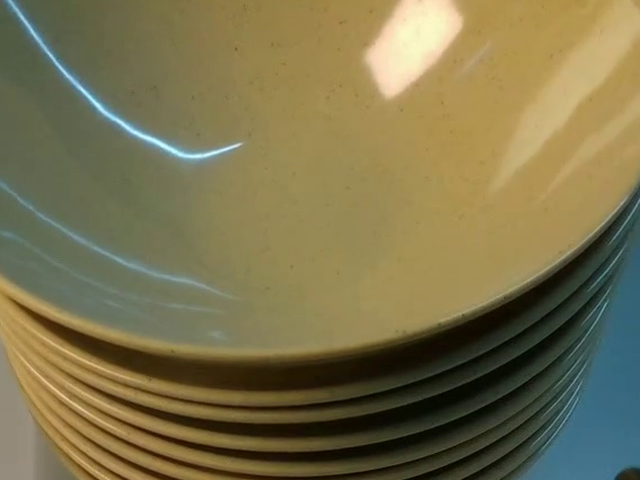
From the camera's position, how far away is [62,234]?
1.045ft

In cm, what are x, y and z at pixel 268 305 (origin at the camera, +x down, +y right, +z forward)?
(2.2, -1.7, 33.8)

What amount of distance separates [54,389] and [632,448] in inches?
9.98

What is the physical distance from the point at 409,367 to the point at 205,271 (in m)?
0.119

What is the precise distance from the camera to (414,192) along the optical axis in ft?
1.190

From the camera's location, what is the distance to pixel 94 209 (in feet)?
1.111

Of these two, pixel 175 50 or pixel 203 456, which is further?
pixel 175 50

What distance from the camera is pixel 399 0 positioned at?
1.240 feet

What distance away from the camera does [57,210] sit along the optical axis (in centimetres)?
32.3

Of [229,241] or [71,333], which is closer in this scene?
[71,333]

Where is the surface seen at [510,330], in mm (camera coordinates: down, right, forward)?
(22, 47, 252)

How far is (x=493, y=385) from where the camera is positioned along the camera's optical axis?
0.271 m

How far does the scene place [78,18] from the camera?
0.353 m

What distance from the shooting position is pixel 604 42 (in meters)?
0.318

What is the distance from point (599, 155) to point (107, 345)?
0.153m

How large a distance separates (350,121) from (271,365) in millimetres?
164

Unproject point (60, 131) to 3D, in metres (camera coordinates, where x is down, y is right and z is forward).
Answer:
(-0.036, -0.087, 0.341)

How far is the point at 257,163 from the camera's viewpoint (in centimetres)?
37.7

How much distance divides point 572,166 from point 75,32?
0.173 metres

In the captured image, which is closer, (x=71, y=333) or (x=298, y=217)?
(x=71, y=333)

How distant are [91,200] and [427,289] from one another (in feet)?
0.377
